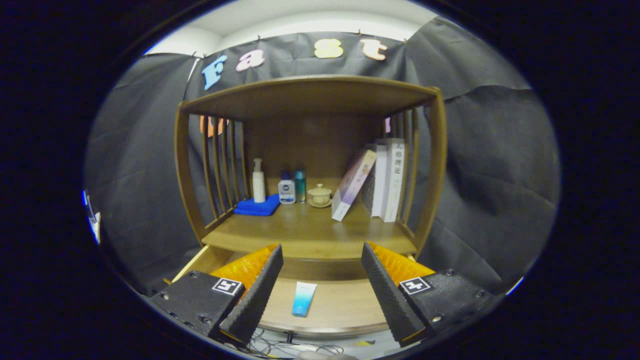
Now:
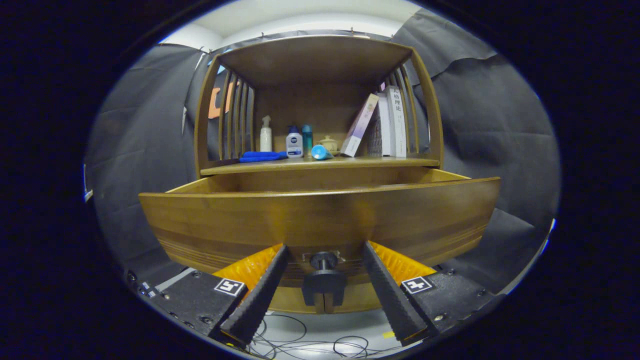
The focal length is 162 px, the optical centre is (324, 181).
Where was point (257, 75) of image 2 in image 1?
[244, 114]
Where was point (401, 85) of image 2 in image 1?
[408, 137]
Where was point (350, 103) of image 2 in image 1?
[348, 141]
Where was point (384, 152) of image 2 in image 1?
[374, 213]
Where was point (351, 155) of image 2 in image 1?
[338, 219]
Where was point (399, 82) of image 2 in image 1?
[406, 132]
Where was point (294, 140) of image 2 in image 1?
[286, 187]
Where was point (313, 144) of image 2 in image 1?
[306, 188]
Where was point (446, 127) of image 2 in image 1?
[451, 162]
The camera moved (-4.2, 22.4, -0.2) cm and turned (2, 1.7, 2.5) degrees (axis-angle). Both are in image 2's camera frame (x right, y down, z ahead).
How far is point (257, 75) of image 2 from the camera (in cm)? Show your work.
In image 1: (244, 114)
Lens distortion: too large to triangulate
Depth by eye ≈ 42.1 cm
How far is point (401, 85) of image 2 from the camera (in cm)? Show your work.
In image 1: (408, 137)
Lens distortion: too large to triangulate
Depth by eye ≈ 38.4 cm
